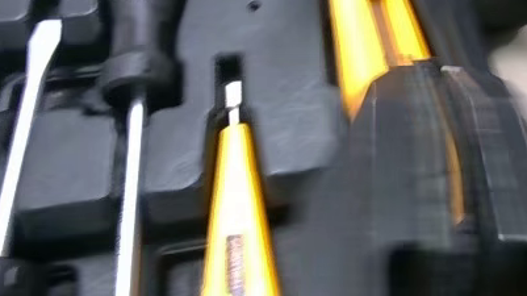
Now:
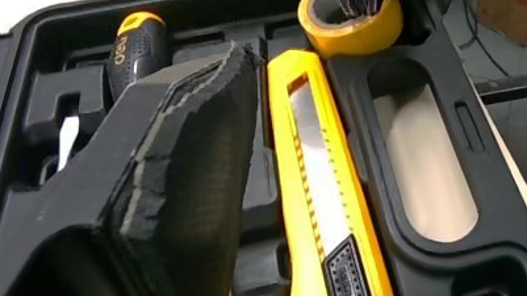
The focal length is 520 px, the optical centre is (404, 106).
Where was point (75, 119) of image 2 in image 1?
[56, 23]
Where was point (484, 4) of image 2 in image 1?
out of view
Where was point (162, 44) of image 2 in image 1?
out of view
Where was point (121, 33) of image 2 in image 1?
out of view
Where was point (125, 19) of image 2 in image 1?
out of view
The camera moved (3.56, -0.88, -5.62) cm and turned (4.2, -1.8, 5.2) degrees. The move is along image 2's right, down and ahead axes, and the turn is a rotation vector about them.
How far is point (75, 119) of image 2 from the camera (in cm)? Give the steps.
In image 1: (56, 23)
Lens distortion: small
With the camera's turn undone = (56, 23) rotated by (-4.2, 1.8, -5.2) degrees = (77, 93)
Shift in y = 93 - 119 = -26 px
Pixels from centre = 93 - 106 = -13 px
Depth = (focal length * move down - pixels from centre * move ahead) / shift = (520 * (-0.88) - (-13) * (-5.62)) / (-26) = (-457.6 - 73.06) / (-26) = -530.66 / (-26) = 20.4 cm
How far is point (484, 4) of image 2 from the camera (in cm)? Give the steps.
In image 1: out of view, so can't triangulate
Estimated depth ≈ 130.3 cm
